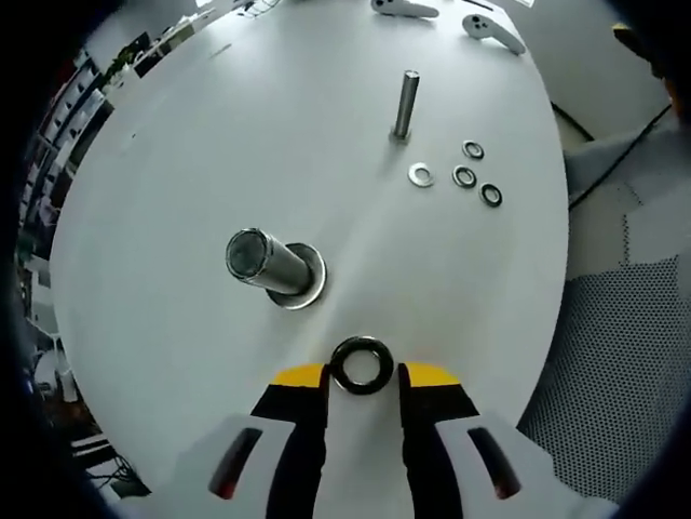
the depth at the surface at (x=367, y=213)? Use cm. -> It's 14.3 centimeters away.
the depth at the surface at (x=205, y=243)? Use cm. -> It's 14.1 centimeters away.
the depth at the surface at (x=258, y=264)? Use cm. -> It's 6.9 centimeters away.
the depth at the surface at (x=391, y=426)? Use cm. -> It's 11.5 centimeters away.
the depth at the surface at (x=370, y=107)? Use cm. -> It's 16.4 centimeters away.
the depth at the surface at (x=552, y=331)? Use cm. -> It's 12.3 centimeters away.
